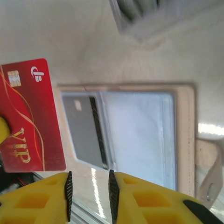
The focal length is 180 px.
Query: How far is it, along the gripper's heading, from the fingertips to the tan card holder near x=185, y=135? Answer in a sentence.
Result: In the gripper's forward direction, the gap from the tips to the tan card holder near x=185, y=135 measures 0.050 m.
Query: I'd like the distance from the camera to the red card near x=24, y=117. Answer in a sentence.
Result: From the viewpoint of this photo, the red card near x=24, y=117 is 0.136 m away.
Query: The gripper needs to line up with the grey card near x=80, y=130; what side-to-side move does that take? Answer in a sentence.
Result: The off-center distance of the grey card near x=80, y=130 from the gripper centerline is 0.010 m to the left.
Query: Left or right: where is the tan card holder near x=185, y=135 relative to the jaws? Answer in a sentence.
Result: Horizontally, the tan card holder near x=185, y=135 is offset from the gripper to the right.
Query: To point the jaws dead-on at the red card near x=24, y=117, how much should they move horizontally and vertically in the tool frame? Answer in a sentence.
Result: To aim the arm at the red card near x=24, y=117, jog it 0.049 m to the left and 0.009 m up.
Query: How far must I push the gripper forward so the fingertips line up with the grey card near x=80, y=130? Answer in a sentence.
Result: Moving straight along its axis, the tool tip reaches the level of the grey card near x=80, y=130 after 0.123 m.
